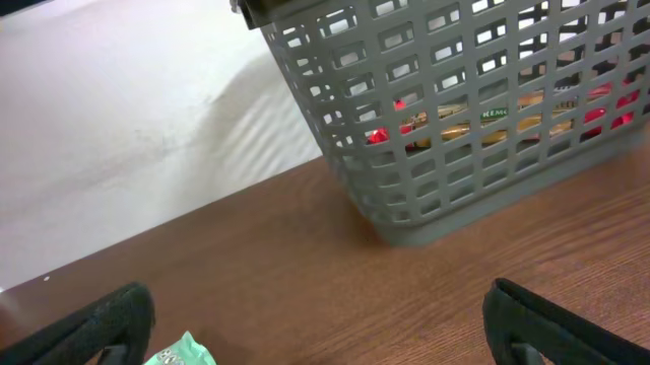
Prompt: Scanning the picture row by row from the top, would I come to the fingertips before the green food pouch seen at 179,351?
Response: yep

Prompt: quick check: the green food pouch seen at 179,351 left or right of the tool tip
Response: left

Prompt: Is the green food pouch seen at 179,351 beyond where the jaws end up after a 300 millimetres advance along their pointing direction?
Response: nope

